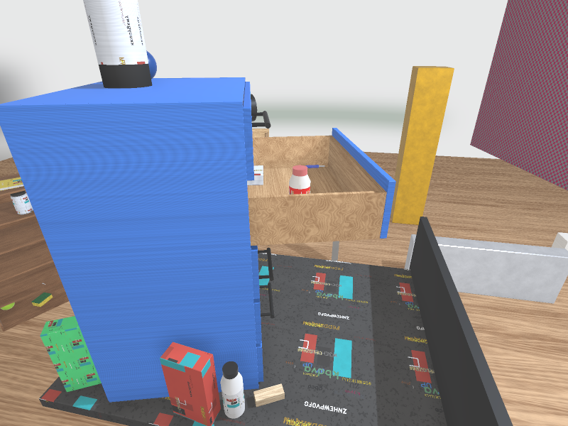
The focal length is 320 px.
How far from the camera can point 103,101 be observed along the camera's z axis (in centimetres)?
44.9

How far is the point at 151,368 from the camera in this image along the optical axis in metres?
0.659

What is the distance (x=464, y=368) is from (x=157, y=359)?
23.05 inches

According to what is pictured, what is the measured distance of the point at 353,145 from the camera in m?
0.731

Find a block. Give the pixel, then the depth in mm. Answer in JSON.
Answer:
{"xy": [268, 395], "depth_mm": 686}

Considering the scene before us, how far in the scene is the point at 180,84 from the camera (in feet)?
2.165

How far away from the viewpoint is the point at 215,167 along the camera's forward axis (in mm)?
483

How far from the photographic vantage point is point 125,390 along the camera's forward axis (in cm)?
68.1

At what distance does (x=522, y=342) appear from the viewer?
1750 millimetres

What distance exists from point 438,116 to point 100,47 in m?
2.476

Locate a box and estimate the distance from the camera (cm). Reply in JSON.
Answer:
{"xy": [69, 353], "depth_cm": 67.3}

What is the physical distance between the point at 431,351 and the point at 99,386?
778 millimetres

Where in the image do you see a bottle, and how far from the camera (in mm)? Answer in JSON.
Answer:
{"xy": [232, 390], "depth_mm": 623}

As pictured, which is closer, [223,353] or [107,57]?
[107,57]

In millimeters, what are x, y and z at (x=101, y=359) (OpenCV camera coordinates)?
(-357, 288, 636)

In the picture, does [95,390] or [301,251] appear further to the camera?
[301,251]

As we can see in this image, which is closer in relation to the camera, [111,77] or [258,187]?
[111,77]

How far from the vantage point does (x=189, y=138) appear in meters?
0.460

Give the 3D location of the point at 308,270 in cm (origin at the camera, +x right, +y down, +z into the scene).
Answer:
(8.3, 19.7, 110.2)

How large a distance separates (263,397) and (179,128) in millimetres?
565
